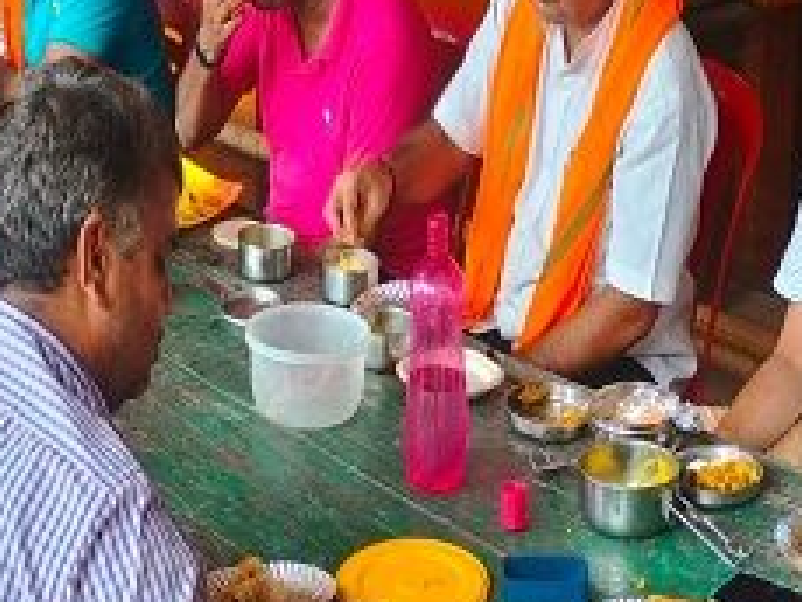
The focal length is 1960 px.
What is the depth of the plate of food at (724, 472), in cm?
256.2
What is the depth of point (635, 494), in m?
2.469
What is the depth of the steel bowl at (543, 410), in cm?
276.6
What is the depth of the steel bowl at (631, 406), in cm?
276.6
